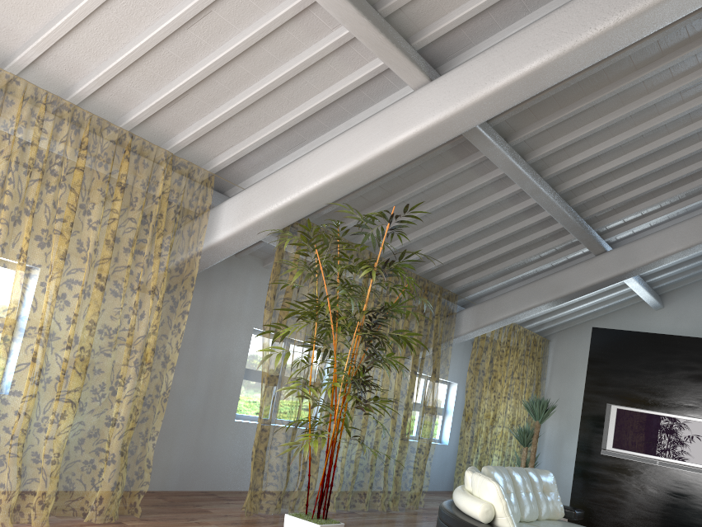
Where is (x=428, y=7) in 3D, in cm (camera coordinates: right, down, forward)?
(48, -161, 463)

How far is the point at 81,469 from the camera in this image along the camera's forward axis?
902cm

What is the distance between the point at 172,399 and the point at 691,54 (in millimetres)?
5073

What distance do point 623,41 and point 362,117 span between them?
1.87m

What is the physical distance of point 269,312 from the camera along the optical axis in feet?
42.2

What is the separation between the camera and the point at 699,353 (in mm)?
9056

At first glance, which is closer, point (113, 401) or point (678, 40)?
point (678, 40)

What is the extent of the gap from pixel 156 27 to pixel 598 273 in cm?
588

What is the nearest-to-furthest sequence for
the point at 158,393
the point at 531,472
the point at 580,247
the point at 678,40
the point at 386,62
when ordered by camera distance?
the point at 386,62
the point at 678,40
the point at 531,472
the point at 580,247
the point at 158,393

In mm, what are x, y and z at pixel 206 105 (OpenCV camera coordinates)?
(-999, -1086, 5026)

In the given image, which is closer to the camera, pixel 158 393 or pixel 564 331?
pixel 158 393

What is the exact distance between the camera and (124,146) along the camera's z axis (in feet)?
33.5

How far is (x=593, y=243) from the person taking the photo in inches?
319

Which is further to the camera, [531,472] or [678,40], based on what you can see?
[531,472]

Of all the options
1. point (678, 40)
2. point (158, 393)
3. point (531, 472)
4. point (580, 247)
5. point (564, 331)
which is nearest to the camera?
point (678, 40)

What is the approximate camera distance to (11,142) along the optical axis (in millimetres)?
10105

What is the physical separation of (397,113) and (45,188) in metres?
6.96

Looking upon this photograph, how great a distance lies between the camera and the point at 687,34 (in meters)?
5.46

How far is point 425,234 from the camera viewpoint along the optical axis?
746cm

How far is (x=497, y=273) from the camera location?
904 cm

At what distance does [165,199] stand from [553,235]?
33.7ft

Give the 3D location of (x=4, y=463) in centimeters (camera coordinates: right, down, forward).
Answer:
(-414, 238, 860)

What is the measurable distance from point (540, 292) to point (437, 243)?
5.43ft
